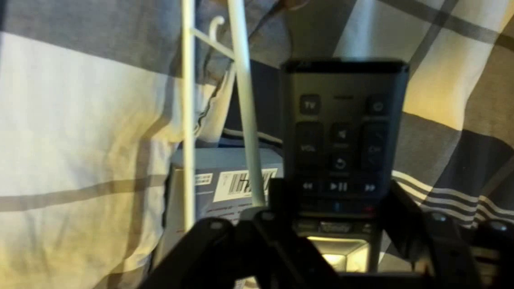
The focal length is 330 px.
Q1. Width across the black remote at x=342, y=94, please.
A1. 4.5 centimetres.

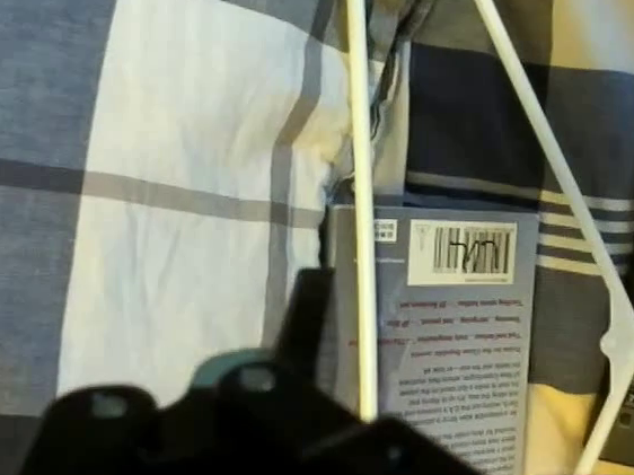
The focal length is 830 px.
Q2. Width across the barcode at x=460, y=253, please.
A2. 2.8 centimetres.

